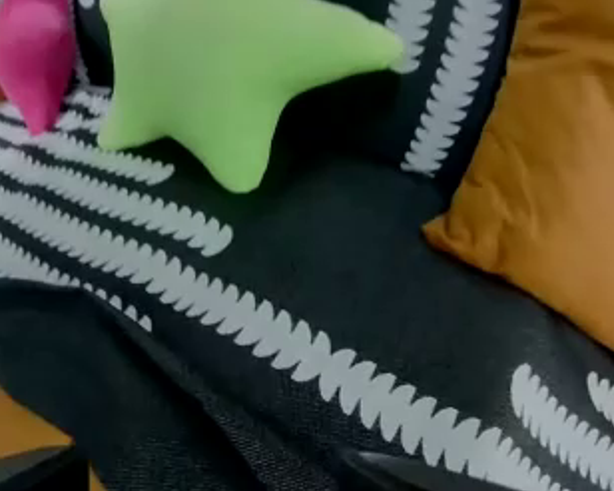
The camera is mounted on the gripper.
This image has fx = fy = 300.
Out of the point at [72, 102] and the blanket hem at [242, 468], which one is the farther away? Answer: the point at [72, 102]
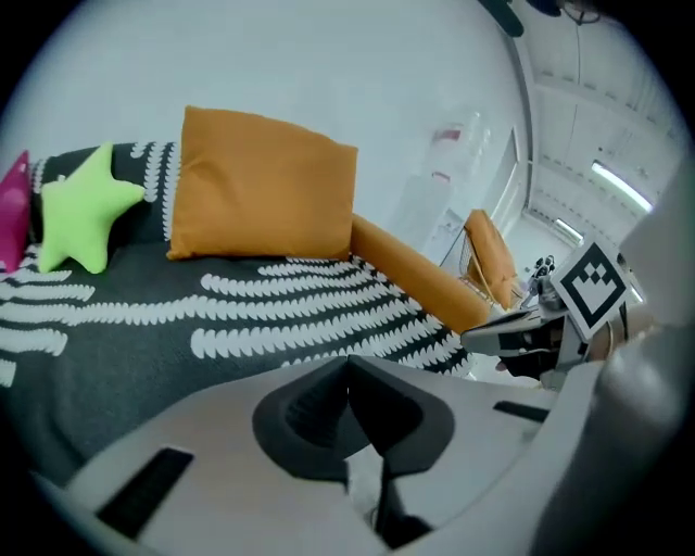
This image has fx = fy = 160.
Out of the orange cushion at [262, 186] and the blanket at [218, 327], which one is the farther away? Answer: the orange cushion
